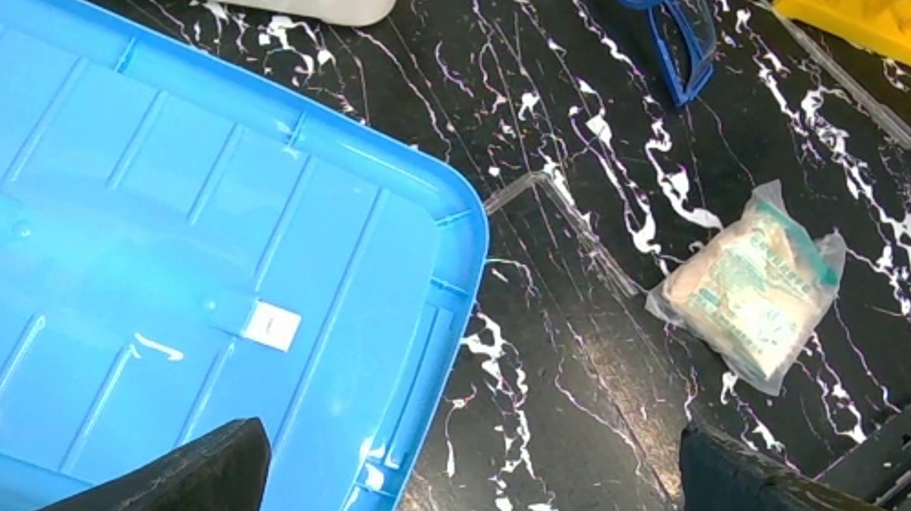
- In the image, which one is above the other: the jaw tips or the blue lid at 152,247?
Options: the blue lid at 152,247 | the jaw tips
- the blue lid at 152,247
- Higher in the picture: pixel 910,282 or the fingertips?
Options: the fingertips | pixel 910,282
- pixel 910,282
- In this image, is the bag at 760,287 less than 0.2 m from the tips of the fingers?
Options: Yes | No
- No
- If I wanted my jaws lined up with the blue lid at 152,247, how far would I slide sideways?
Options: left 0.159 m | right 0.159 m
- left 0.159 m
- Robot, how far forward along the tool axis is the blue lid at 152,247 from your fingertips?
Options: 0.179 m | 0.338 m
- 0.179 m
